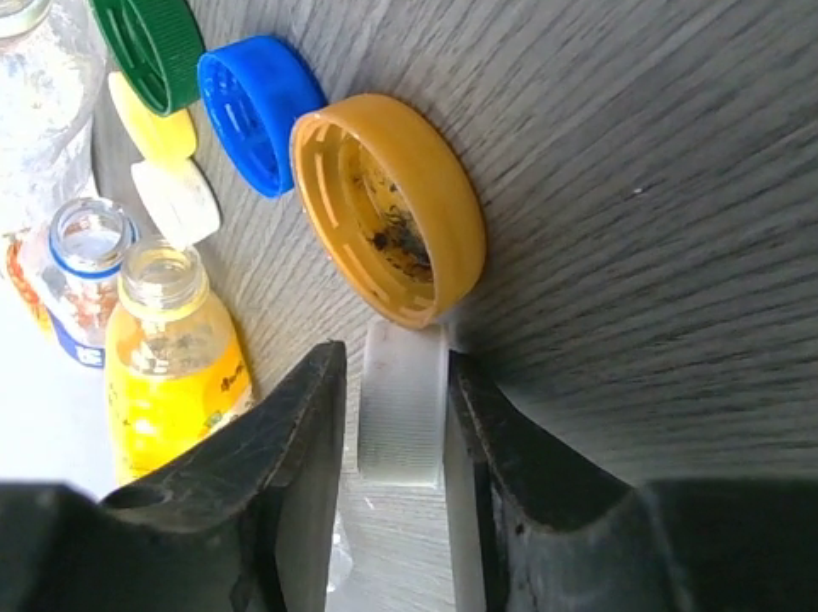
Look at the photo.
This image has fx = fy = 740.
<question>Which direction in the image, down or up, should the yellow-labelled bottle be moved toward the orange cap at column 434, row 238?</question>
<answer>up</answer>
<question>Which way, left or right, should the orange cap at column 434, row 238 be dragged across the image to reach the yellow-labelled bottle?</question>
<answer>left</answer>
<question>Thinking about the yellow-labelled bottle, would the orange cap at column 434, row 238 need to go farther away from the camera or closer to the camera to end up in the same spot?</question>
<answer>farther</answer>
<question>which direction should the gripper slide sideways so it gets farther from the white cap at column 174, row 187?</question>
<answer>right</answer>
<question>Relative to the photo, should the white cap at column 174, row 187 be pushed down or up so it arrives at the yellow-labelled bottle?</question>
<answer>down</answer>
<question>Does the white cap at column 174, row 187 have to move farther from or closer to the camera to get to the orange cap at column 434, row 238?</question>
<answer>closer</answer>
